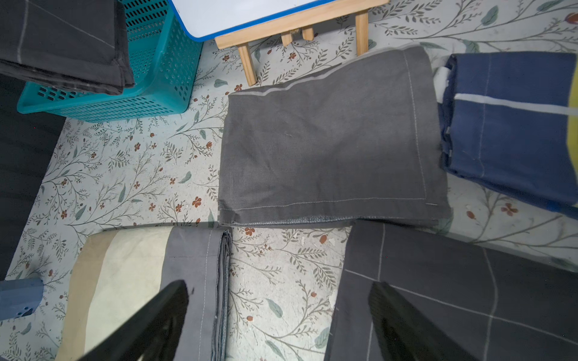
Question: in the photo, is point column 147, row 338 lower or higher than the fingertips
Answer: Lower

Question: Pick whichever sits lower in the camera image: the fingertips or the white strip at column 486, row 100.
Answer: The fingertips

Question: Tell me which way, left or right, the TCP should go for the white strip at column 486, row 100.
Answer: Right

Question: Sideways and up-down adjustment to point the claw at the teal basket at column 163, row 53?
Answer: 0.180 metres left and 0.108 metres up

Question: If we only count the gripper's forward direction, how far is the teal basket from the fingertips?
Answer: Roughly 0.286 metres

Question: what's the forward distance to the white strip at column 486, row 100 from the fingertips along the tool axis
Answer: Roughly 0.172 metres

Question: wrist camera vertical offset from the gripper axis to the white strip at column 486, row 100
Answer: 0.059 metres up

